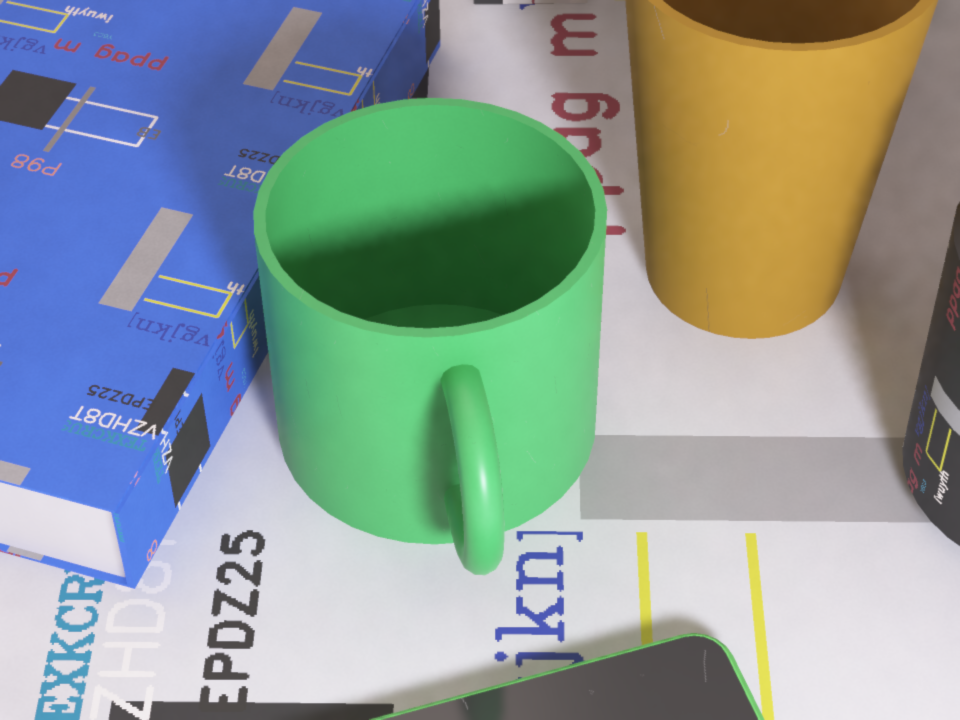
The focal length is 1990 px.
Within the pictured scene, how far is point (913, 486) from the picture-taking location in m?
0.529

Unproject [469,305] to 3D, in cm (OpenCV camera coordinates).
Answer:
(-0.3, -1.6, 58.3)

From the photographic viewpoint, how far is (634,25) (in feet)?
1.702

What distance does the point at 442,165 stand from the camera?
545 millimetres

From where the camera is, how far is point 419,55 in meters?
0.654

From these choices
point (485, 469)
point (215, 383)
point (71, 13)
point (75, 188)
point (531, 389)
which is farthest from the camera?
point (71, 13)

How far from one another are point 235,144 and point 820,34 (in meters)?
0.174

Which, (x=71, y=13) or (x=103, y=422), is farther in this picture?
(x=71, y=13)

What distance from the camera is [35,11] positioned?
25.06 inches

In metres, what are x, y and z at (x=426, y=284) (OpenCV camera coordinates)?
(-0.016, -0.022, 0.578)

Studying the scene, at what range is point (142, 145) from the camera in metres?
0.591

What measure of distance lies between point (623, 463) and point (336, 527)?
3.19 inches

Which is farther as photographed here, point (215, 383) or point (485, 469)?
point (215, 383)

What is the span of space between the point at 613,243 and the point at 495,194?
0.231 ft

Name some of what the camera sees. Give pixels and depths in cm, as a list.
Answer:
- mug (433, 258): 57.0 cm

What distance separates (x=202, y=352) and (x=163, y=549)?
53 mm

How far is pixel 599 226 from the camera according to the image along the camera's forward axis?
0.496m

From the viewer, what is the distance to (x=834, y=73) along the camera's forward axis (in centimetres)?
49.5
